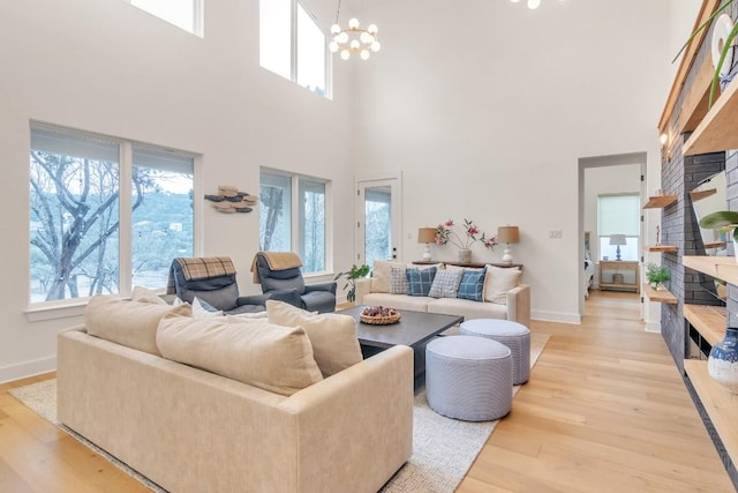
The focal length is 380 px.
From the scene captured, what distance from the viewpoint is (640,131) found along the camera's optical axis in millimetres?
4754

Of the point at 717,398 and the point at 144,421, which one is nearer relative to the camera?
the point at 717,398

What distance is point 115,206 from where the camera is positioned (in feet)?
12.8

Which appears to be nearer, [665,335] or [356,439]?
[356,439]

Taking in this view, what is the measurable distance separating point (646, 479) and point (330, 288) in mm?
3649

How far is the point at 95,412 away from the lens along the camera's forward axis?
204cm

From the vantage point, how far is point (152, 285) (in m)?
4.20

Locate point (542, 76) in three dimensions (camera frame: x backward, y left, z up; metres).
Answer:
(-5.34, -2.42, 2.36)

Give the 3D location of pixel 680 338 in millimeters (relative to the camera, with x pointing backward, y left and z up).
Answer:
(-3221, -2619, -775)

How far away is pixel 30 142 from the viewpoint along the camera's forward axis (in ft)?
10.8

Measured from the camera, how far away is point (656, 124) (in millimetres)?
4648

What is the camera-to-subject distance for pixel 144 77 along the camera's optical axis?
156 inches

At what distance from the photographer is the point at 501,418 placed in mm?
2414

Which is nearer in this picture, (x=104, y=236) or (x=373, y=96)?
(x=104, y=236)

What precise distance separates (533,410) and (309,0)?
21.3 feet

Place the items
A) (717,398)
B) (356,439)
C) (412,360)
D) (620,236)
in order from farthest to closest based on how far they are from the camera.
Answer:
(620,236) > (412,360) > (356,439) > (717,398)

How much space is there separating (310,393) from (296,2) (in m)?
6.37

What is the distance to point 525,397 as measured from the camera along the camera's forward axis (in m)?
2.74

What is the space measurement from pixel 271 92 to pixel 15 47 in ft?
9.17

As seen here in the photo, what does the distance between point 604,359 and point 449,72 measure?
182 inches

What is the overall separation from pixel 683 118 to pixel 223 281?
14.6ft

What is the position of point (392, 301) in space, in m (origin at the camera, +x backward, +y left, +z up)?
(-4.64, -0.29, -0.67)

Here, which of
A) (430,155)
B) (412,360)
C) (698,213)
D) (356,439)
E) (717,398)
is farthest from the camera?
(430,155)
